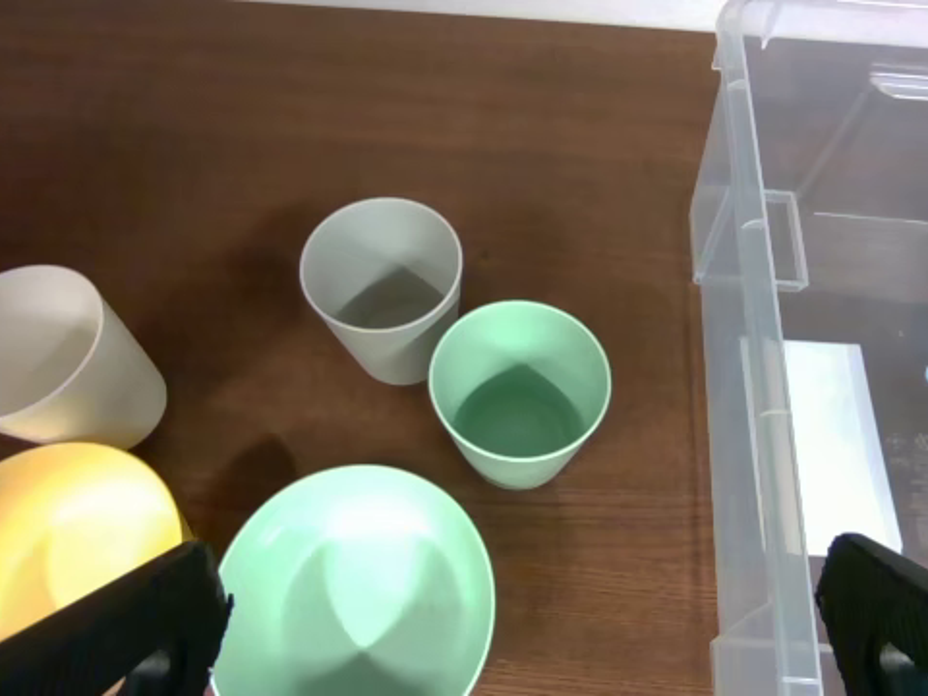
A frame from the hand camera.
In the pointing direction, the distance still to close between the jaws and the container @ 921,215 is 14 inches.
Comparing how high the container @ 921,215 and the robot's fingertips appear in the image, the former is higher.
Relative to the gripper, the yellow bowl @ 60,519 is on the left.
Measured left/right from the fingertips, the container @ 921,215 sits 10 inches right.
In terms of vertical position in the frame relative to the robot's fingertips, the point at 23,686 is further down.
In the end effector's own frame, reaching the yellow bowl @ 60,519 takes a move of 9 inches left, 6 inches down and 7 inches forward.
